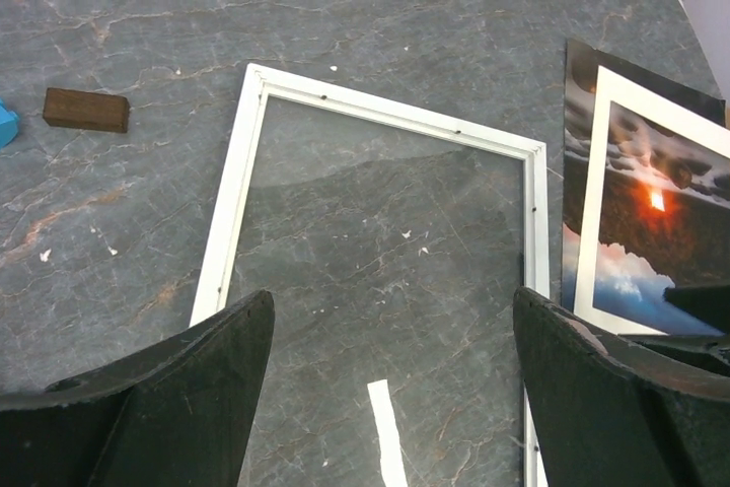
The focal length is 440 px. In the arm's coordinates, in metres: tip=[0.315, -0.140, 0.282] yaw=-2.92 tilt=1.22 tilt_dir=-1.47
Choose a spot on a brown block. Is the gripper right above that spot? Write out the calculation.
Brown block: at (85, 111)
Where the gripper would land: (305, 356)
Offset right in the image ≈ -0.201 m
Offset up in the image ≈ 0.202 m
Image right, in the arm's axes = (cos(yaw), sin(yaw)) = (cos(-2.92), sin(-2.92)) = (-0.976, -0.220)
Image up, in the arm's axes = (-sin(yaw), cos(yaw)) = (0.220, -0.976)
Move = offset right × image right + offset up × image up = -0.201 × (-0.976, -0.220) + 0.202 × (0.220, -0.976) = (0.241, -0.153) m
New position = tip + move = (0.315, -0.140) + (0.241, -0.153) = (0.556, -0.293) m
Length of the move = √(0.241² + (-0.153)²) = 0.285 m
Lined up (within 0.02 m)? 0.285 ≥ 0.02, so no
